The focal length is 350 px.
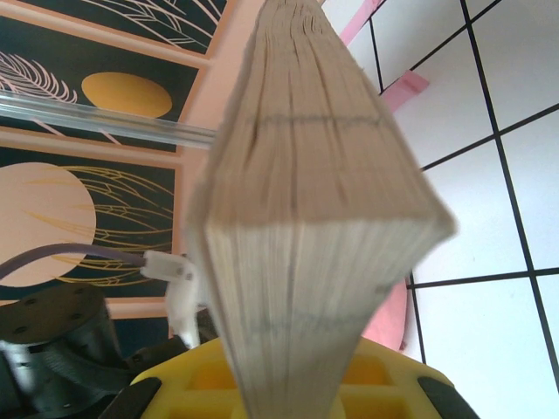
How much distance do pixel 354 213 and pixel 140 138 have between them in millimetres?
866

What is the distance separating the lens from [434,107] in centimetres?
29.9

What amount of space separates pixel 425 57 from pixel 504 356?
0.835 ft

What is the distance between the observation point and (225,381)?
70 mm

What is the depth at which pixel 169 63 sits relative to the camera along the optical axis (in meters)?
0.64

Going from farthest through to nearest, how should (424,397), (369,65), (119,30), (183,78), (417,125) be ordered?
1. (183,78)
2. (119,30)
3. (369,65)
4. (417,125)
5. (424,397)

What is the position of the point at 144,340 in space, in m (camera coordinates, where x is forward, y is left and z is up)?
(0.719, 0.282, -0.268)

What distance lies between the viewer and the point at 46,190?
714 mm

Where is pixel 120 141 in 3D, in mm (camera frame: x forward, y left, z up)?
(806, 373, 168)

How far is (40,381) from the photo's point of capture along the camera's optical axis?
19.3cm

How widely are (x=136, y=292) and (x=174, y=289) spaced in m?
0.54

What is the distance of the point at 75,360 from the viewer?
0.643ft

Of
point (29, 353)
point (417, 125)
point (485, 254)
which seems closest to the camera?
point (29, 353)

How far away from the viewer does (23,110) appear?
70.9cm

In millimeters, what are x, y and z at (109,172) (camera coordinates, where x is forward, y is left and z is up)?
(778, 384, 92)

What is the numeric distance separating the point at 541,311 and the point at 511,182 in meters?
0.09

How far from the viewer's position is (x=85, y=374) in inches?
7.95

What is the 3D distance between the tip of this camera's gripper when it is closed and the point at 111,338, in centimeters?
17.3

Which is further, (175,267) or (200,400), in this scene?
(175,267)

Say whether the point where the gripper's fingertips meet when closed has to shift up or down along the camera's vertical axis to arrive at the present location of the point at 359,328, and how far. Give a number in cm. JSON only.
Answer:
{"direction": "up", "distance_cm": 1.8}

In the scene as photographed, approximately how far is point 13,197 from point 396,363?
83.3cm

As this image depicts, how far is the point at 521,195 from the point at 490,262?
51 millimetres

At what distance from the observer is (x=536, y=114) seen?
0.744 feet

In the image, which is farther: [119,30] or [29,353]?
[119,30]

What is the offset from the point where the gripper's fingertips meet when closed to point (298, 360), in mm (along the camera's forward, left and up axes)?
(-43, -1, 13)

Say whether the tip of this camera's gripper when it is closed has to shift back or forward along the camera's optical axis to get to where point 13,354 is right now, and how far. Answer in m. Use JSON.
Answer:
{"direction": "forward", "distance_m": 0.092}
